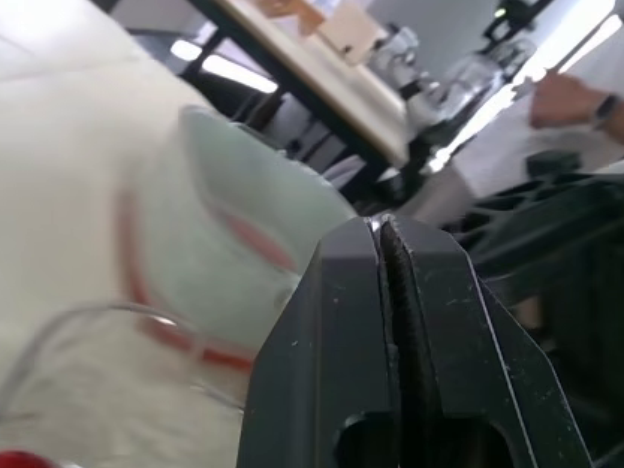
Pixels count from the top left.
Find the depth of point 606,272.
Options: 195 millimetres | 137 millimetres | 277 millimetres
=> 137 millimetres
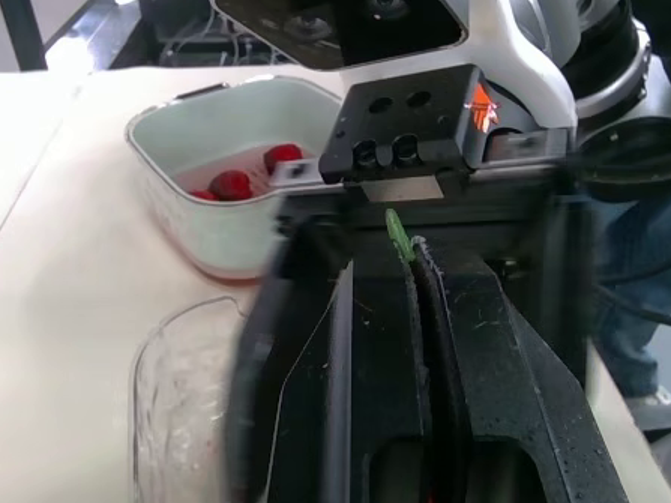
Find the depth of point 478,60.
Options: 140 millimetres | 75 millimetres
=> 140 millimetres
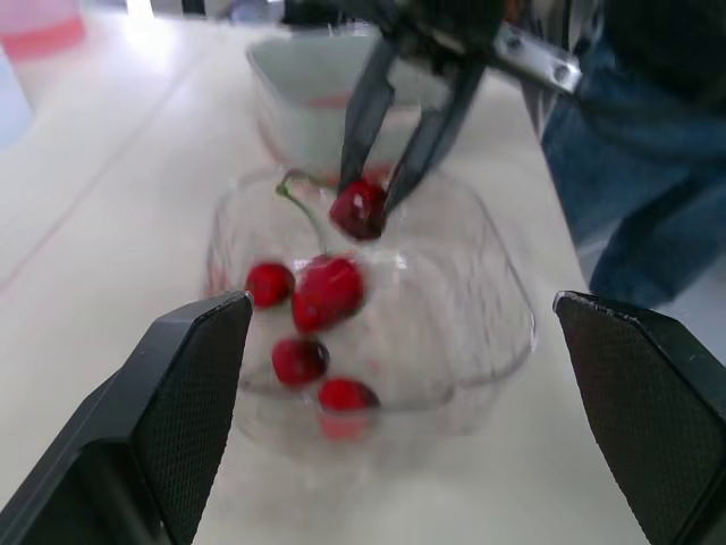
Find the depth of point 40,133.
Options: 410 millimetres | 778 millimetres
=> 410 millimetres
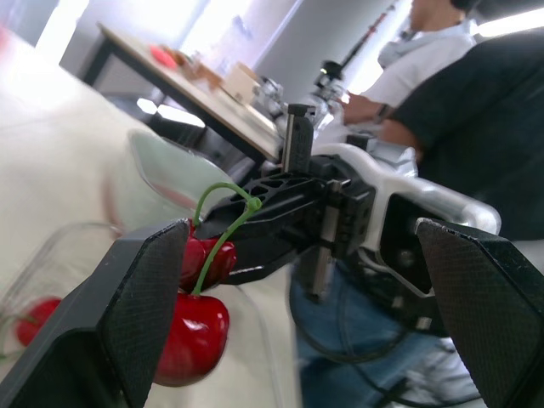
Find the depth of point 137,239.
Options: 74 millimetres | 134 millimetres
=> 74 millimetres
